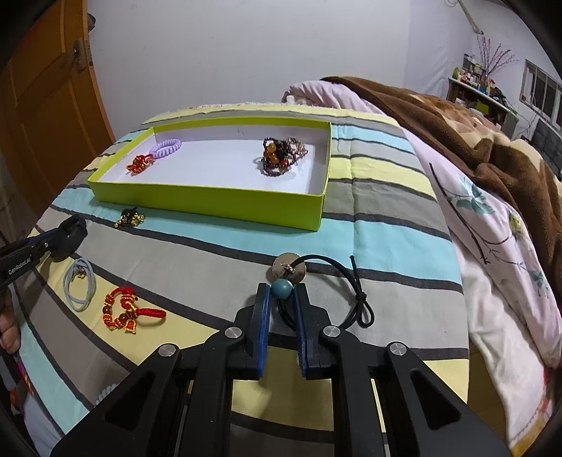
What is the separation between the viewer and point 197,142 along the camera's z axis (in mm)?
274

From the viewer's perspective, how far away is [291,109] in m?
0.348

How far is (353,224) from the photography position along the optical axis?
0.163 meters

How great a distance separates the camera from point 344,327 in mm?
113

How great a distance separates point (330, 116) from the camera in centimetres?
32.1

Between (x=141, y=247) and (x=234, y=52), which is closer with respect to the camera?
(x=141, y=247)

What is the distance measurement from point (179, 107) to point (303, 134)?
1204 mm

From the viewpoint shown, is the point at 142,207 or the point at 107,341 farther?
the point at 142,207

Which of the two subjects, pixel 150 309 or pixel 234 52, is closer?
pixel 150 309

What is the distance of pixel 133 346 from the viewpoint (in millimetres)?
104

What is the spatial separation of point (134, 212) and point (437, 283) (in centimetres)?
26.7

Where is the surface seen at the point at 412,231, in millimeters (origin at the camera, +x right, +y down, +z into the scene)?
(109, -4, 153)

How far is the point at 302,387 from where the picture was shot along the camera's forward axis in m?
0.093

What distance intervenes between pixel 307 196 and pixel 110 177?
0.267m

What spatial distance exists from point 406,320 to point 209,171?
0.742 ft

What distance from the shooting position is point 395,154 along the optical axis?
23.6cm

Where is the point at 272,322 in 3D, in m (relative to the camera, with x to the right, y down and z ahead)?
(-0.004, 0.050, 0.119)

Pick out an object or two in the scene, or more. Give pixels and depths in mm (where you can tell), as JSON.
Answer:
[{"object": "black cord", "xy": [337, 278]}, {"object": "teal bead", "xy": [282, 287], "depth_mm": 117}, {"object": "metal disc", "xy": [290, 271], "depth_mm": 130}, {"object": "brown blanket", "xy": [457, 116]}, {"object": "dark bead bracelet", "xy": [281, 156]}, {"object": "lime green tray", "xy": [217, 203], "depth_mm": 159}]
